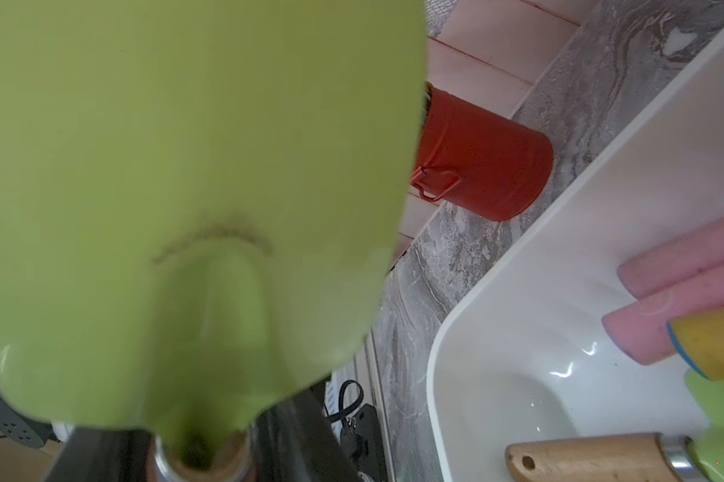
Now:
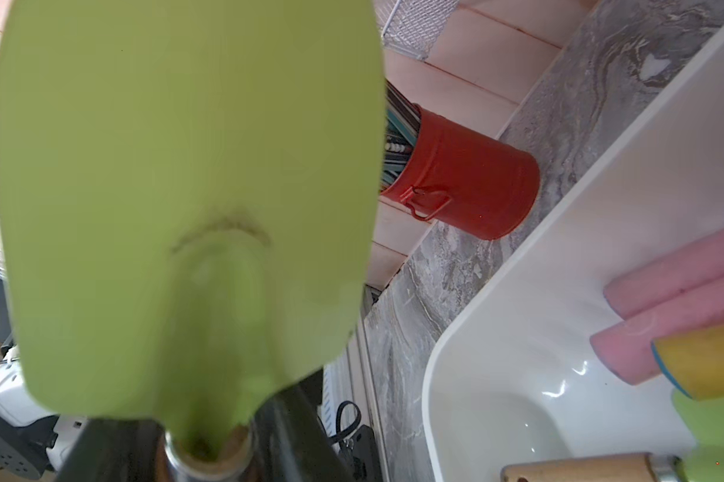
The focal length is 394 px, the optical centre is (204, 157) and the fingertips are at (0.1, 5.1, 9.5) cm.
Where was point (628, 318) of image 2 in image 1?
[642, 298]
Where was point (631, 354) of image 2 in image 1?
[645, 334]
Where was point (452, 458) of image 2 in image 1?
[456, 438]
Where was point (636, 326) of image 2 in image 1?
[651, 306]
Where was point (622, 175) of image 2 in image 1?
[645, 151]
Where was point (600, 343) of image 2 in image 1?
[612, 324]
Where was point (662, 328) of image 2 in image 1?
[679, 307]
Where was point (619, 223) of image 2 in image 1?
[636, 201]
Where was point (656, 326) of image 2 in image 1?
[673, 306]
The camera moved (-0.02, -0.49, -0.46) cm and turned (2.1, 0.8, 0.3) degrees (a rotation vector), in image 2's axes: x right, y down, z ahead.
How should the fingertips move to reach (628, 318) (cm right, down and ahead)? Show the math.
Same point in image 1: (642, 298)
Lens distortion: small
With the camera's turn undone = (642, 298) rotated by (-2.1, -0.8, -0.3) degrees = (637, 310)
Shift in x = 637 - 628 = 9 px, too small to triangulate
Depth by eye: about 21.7 cm
Right of the camera: about 23.4 cm
Down from the camera: about 8.3 cm
From the fingertips = (right, down, depth) - fingertips = (23.4, 8.3, 21.7) - (0.1, 5.1, 9.5) = (23.3, 3.2, 12.2) cm
Between the fingers? no
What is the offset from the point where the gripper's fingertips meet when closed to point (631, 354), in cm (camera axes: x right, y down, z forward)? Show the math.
Same point in image 1: (645, 334)
Lens distortion: small
With the camera's turn undone = (645, 334) rotated by (-2.1, -0.8, -0.3) degrees = (641, 346)
Shift in x = 641 - 631 = 10 px
Pixels from centre = 641 - 204 = 437 px
Depth = (focal length * move right - pixels from centre * move ahead) / shift = (394 * (-0.02) - 437 * (-0.46)) / 10 = (-7.88 - (-201.02)) / 10 = 193.14 / 10 = 19.3 cm
Right of the camera: about 21.0 cm
Down from the camera: about 9.0 cm
From the fingertips = (right, down, depth) - fingertips = (21.0, 9.0, 19.3) - (0.1, 5.1, 9.5) = (20.9, 3.9, 9.8) cm
Between the fingers? no
